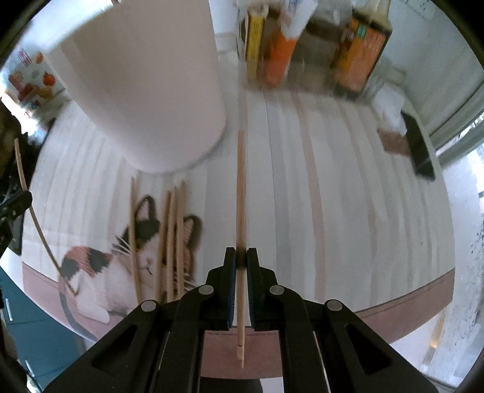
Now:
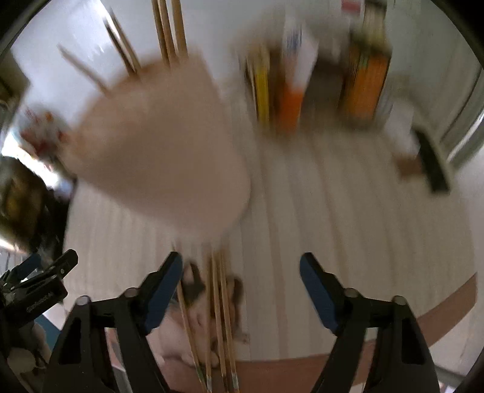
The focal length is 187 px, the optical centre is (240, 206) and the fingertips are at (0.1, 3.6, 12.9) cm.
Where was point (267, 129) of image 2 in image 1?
[253, 74]
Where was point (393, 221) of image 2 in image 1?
[374, 187]
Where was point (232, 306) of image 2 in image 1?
[188, 251]
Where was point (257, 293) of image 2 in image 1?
[217, 239]
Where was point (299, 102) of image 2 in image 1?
[291, 49]
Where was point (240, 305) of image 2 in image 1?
[196, 251]
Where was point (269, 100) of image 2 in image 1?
[260, 46]
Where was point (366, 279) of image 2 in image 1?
[343, 240]
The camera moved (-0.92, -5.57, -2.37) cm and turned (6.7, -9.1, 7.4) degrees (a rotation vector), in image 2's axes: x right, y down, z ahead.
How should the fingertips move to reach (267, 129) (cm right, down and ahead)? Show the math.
In image 1: (253, 74)
Lens distortion: too large to triangulate
Estimated depth ≈ 28.7 cm
Right of the camera ≈ 4.4 cm
Down from the camera ≈ -12.7 cm
Offset = (right, down, depth) - fingertips = (4.4, -12.7, 28.7) - (0.1, 3.6, 12.9) = (4.3, -16.3, 15.8) cm
If I closed now, would that point be between the fingertips? no
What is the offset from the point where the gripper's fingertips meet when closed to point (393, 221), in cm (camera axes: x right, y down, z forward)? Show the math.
In image 1: (374, 187)
Lens distortion: too large to triangulate
Estimated depth ≈ 22.1 cm
Right of the camera ≈ 24.0 cm
Down from the camera ≈ 2.4 cm
Offset = (right, down, depth) - fingertips = (24.0, 2.4, 22.1) - (0.1, 3.6, 12.9) = (23.9, -1.2, 9.2) cm
If I closed now, would that point be between the fingertips? no
